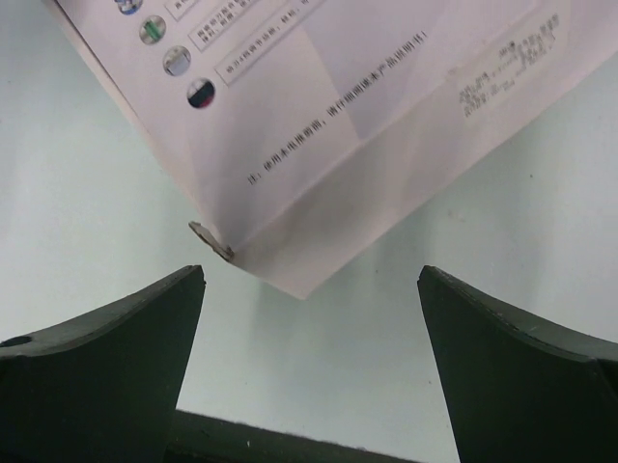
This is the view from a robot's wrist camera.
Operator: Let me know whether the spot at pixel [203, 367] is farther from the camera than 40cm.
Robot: No
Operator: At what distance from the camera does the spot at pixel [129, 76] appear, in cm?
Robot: 16.2cm
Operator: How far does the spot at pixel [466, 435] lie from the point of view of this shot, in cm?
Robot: 10.9cm
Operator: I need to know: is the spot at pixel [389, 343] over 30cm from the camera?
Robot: No
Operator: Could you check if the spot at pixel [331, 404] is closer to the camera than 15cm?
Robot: No
